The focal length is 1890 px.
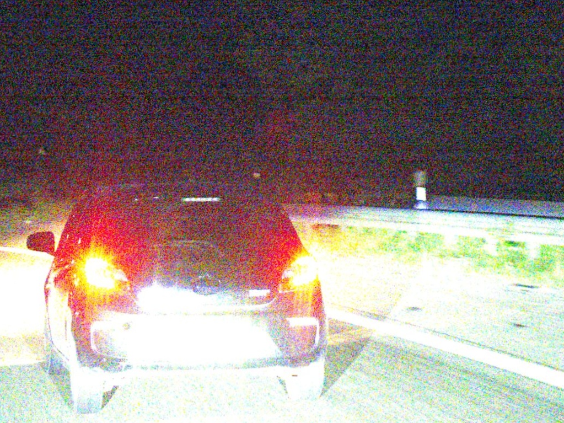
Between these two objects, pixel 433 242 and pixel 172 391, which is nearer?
pixel 172 391

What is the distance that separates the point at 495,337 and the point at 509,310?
2623 mm

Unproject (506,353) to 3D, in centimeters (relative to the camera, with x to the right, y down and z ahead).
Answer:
(193, 121, 1620)

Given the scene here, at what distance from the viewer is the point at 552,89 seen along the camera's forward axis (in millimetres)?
31220

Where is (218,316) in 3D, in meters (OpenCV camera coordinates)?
(-0.37, 0.59, 10.82)

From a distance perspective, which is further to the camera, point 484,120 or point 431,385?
point 484,120

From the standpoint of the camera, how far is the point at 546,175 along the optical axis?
33.3 meters

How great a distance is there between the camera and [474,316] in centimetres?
1968

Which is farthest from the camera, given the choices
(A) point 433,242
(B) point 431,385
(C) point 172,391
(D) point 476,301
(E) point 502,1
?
(E) point 502,1

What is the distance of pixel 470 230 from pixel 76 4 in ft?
77.4

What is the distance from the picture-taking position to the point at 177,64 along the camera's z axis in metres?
47.5

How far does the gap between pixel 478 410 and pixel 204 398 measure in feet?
9.09

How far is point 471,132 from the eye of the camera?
32844 mm

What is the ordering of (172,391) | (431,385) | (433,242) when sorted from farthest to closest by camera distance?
1. (433,242)
2. (431,385)
3. (172,391)

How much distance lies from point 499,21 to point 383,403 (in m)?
18.7

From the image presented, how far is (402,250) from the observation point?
27.0 meters

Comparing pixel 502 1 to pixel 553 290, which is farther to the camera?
pixel 502 1

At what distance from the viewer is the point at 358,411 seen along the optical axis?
42.4ft

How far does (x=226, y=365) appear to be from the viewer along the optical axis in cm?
1080

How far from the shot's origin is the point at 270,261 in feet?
37.0

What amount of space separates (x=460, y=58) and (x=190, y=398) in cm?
2162

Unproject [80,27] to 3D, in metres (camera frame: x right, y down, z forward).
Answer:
(-5.02, -4.56, 47.22)

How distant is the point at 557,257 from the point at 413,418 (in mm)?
12622
